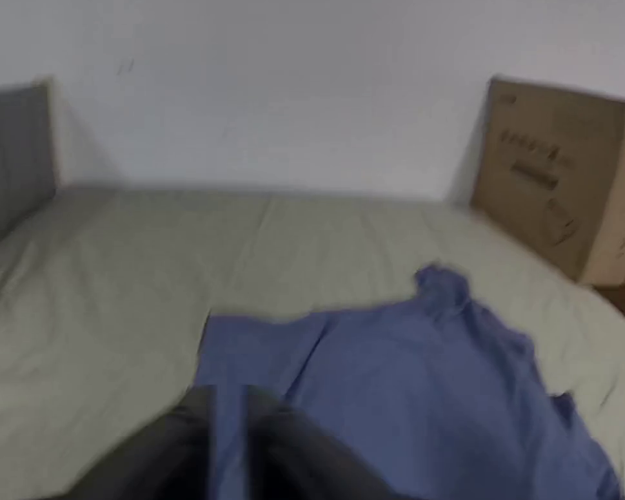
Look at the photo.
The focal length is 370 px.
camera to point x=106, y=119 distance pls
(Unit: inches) 39.5
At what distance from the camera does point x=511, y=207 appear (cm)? 118.6
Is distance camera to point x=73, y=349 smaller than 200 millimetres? no
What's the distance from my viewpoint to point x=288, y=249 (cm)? 80.1
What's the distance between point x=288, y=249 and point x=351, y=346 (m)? 0.321
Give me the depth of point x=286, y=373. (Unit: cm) 46.4
